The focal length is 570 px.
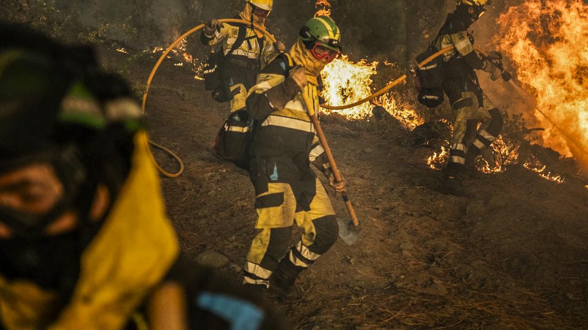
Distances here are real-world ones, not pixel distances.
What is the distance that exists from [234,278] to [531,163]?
7142mm

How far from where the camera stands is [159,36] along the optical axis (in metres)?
18.7

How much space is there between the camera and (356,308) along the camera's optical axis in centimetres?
572

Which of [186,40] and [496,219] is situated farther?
[186,40]

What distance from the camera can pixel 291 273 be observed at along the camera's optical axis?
5548 millimetres

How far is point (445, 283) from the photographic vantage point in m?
6.31

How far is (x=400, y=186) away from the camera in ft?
29.6

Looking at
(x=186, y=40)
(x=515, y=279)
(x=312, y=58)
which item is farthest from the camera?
(x=186, y=40)

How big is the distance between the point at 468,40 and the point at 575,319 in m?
4.35

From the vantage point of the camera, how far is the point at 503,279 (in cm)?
655

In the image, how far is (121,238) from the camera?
1.13 m

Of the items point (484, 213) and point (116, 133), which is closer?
point (116, 133)

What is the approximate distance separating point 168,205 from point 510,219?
15.6ft

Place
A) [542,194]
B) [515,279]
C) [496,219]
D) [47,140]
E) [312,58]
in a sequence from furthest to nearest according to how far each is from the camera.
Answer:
1. [542,194]
2. [496,219]
3. [515,279]
4. [312,58]
5. [47,140]

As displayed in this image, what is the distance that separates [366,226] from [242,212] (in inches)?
66.7

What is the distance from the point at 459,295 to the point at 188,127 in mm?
6567

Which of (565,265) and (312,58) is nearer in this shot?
(312,58)

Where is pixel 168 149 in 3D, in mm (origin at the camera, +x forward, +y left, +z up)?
(9100, 2005, 242)

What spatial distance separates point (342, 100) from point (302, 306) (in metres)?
8.79

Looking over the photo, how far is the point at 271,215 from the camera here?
5.17 m

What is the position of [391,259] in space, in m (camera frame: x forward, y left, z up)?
(6.85, -1.17, -1.14)

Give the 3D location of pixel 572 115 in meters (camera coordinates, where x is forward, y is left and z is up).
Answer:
(12.43, -6.07, 1.07)

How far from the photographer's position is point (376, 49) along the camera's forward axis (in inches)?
675
